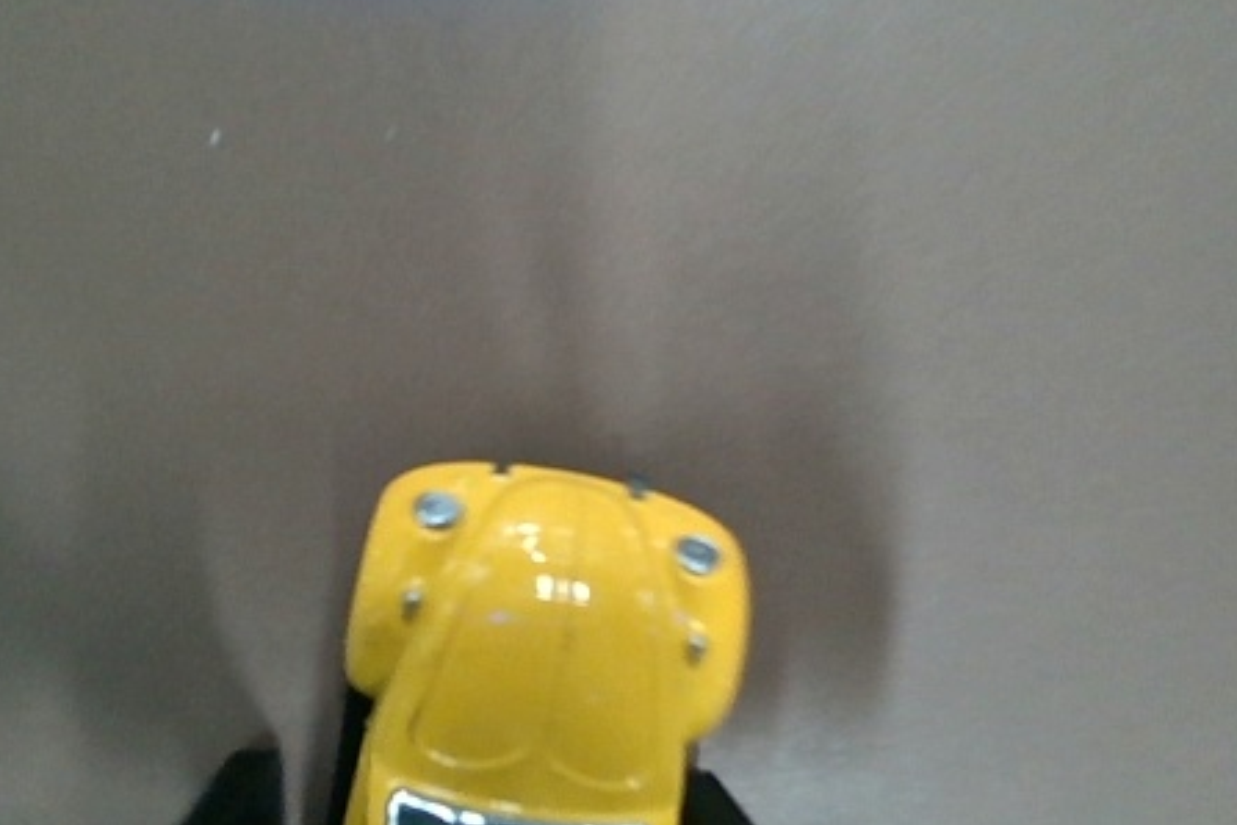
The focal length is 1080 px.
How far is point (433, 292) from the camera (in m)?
0.136
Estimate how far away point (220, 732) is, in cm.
14.7
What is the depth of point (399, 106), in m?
0.131
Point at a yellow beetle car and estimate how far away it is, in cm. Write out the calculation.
Position in the image: (549, 621)
Endpoints: (356, 764), (679, 812)
Span in the image = sqrt((679 - 356)^2 + (812 - 764)^2) = 327 px
True span: about 3.6 cm
Distance from the camera = focal length * true span / span in the image = 1080 * 3.6 / 327 = 11.9 cm
